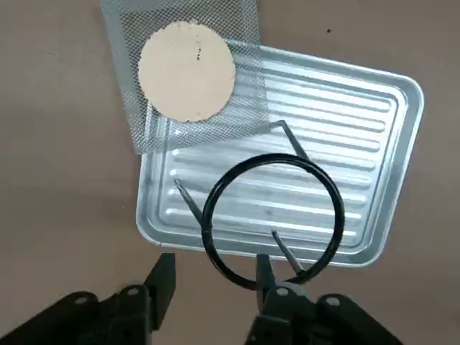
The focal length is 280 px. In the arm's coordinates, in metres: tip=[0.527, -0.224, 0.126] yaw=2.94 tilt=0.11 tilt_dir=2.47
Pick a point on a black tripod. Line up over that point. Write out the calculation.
Black tripod: pixel (273, 157)
Where the gripper would land: (216, 266)
Error right in the image: about 0.032 m
Error up in the image: about 0.061 m
Image right, in the arm's axes = (cos(yaw), sin(yaw)) = (cos(2.94), sin(2.94)) = (-0.980, 0.200)
Image up, in the arm's axes = (-sin(yaw), cos(yaw)) = (-0.200, -0.980)
Move = error right * image right + error up * image up = 0.032 * (-0.980, 0.200) + 0.061 * (-0.200, -0.980) = (-0.044, -0.053) m
New position = tip + move = (0.527, -0.224) + (-0.044, -0.053) = (0.483, -0.277) m
Distance to move = sqrt((-0.044)^2 + (-0.053)^2) = 0.069 m
Already lined up (within 0.02 m)? 0.069 >= 0.02, so no
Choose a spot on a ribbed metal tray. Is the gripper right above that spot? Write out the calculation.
Ribbed metal tray: pixel (374, 144)
Where the gripper would land: (216, 266)
Error right in the image: about 0.164 m
Error up in the image: about 0.059 m
Image right, in the arm's axes = (cos(yaw), sin(yaw)) = (cos(2.94), sin(2.94)) = (-0.980, 0.200)
Image up, in the arm's axes = (-sin(yaw), cos(yaw)) = (-0.200, -0.980)
Move = error right * image right + error up * image up = 0.164 * (-0.980, 0.200) + 0.059 * (-0.200, -0.980) = (-0.173, -0.025) m
New position = tip + move = (0.527, -0.224) + (-0.173, -0.025) = (0.354, -0.249) m
Distance to move = sqrt((-0.173)^2 + (-0.025)^2) = 0.175 m
Lined up (within 0.02 m)? 0.175 >= 0.02, so no
